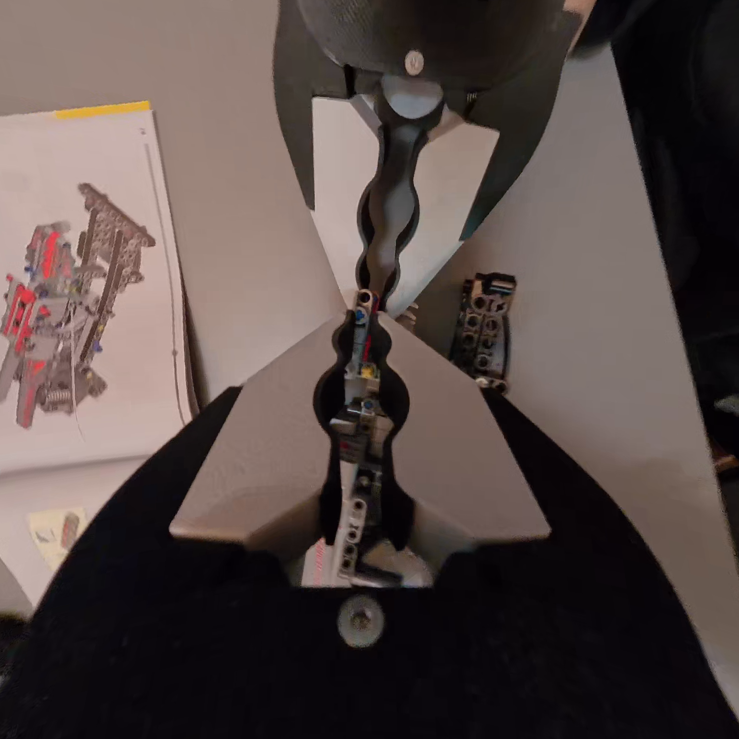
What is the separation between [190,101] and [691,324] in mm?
330

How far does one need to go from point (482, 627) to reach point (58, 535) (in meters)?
0.27

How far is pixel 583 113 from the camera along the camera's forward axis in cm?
20.7

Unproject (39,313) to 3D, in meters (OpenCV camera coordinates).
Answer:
(-0.185, -0.032, 0.212)

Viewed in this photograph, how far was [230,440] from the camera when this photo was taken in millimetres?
82

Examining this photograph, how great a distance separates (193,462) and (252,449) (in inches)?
0.45

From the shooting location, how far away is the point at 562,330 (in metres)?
0.23

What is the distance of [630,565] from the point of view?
6.2cm

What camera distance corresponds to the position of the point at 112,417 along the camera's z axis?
0.694 feet

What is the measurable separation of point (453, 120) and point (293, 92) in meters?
0.06

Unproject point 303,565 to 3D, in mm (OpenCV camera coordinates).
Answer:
(-42, 123, 247)

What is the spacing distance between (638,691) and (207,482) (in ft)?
0.23

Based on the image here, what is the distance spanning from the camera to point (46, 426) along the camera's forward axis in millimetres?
211

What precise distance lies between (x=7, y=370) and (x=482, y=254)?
10.74 inches

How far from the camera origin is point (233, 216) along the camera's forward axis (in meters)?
0.21

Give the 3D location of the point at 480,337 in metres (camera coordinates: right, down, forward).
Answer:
(0.047, -0.014, 0.165)

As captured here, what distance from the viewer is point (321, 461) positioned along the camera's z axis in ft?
0.26

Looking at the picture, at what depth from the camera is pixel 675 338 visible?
23.2cm
